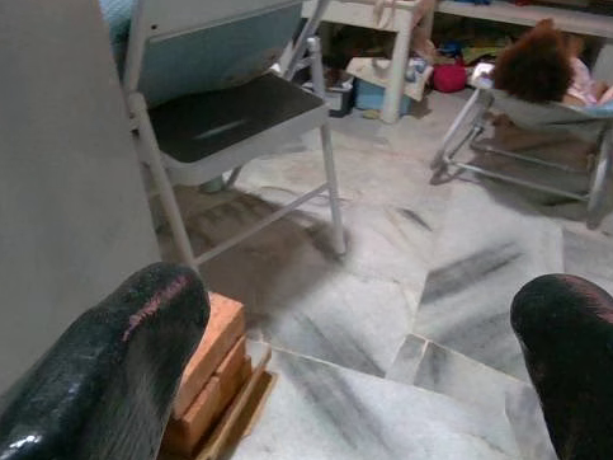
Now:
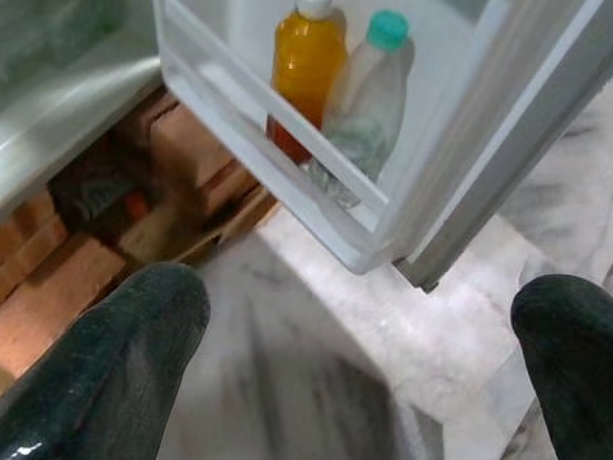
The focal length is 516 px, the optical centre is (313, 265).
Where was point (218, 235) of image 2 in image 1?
[207, 459]
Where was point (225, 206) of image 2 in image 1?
[209, 427]
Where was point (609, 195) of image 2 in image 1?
hidden
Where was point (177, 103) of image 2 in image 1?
hidden
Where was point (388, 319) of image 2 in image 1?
out of view
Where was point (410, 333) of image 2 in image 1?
out of view
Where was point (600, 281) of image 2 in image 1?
hidden
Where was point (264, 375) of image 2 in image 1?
out of view
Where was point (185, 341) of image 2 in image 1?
on the gripper
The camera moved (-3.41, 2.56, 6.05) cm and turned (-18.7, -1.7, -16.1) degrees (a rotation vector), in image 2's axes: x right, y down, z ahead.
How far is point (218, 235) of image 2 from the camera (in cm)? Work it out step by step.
In image 1: (207, 459)
Lens distortion: small
Corrected for the turn = (207, 459) rotated by (18.7, 1.7, 16.1) degrees = (204, 252)
Disparity in y = 252 - 235 = 17 px
Pixels from centre = 252 - 265 = -13 px
Depth = (focal length × move down - pixels from centre × move ahead) / disparity = (516 × 2.56 - (-13) × 6.05) / 17 = (1320.96 - (-78.65)) / 17 = 1399.61 / 17 = 82.3 cm
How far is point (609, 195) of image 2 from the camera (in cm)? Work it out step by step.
In image 1: hidden, so can't triangulate
Depth by eye ≈ 109.6 cm
